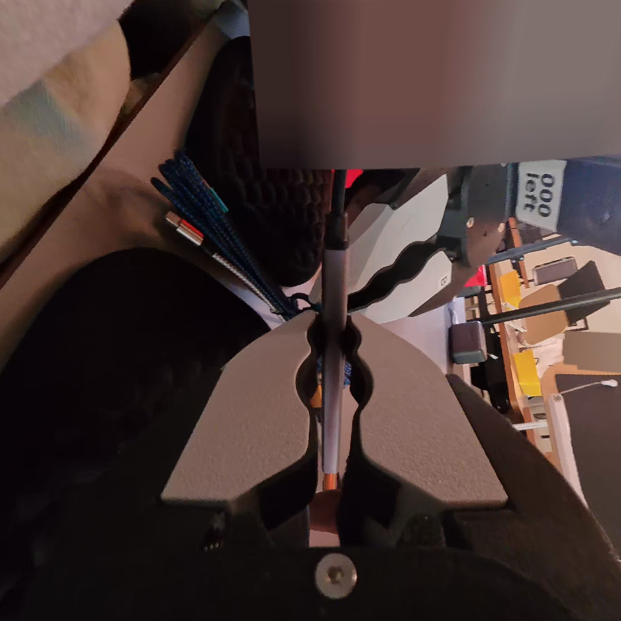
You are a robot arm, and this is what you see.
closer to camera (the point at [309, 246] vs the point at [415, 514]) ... The point at [415, 514]
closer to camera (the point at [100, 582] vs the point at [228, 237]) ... The point at [100, 582]
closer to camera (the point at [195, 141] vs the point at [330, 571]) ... The point at [330, 571]
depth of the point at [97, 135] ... 16.8 centimeters
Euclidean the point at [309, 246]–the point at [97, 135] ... 14.4 centimeters
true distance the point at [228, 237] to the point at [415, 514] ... 14.3 centimeters
